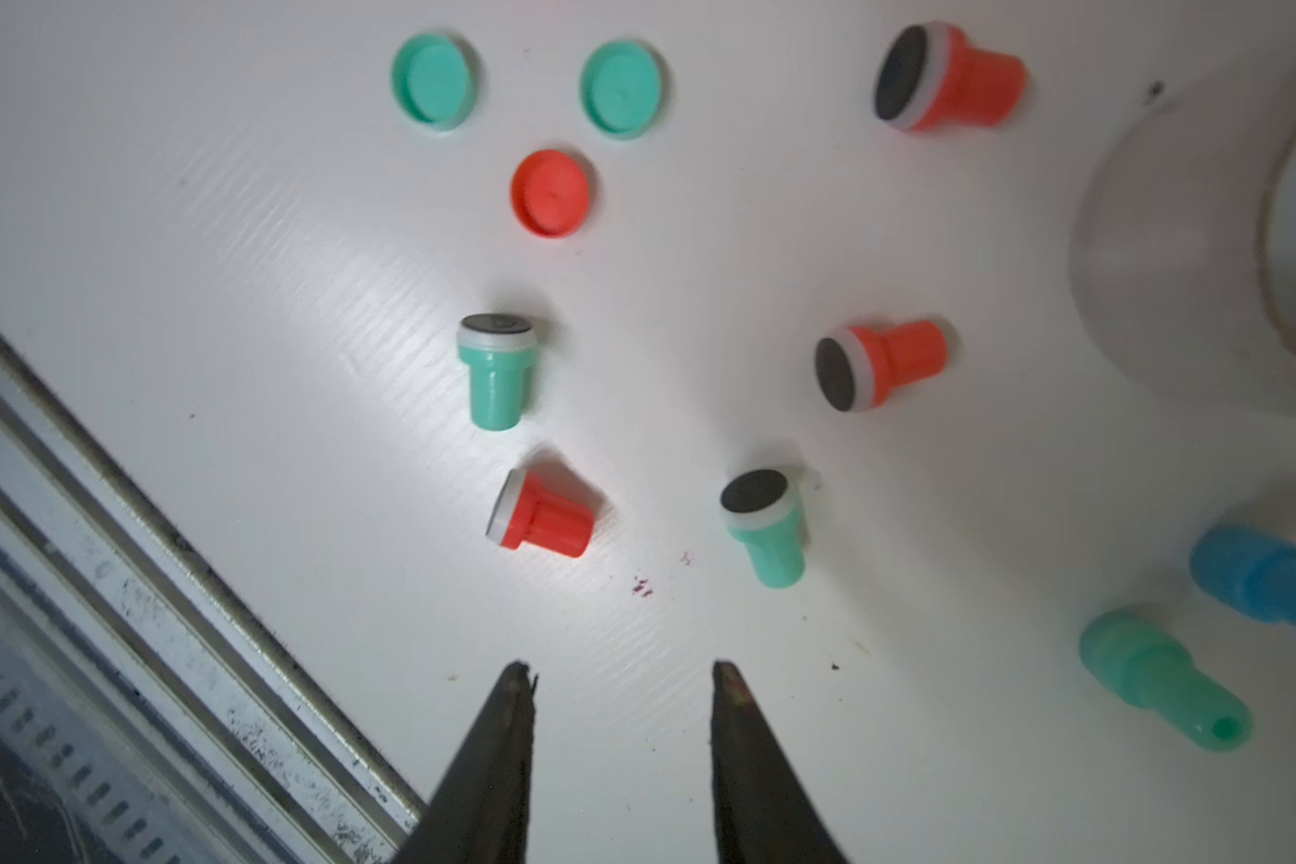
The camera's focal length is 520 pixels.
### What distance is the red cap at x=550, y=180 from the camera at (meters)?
The red cap at x=550, y=180 sits about 0.178 m away.

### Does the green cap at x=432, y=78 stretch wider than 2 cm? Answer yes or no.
yes

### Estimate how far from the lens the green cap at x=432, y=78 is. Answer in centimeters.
17.5 cm.

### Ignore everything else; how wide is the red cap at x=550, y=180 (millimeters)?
It's about 28 mm across.

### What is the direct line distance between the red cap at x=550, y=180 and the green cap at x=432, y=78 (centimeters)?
Somewhere around 5.1 cm.

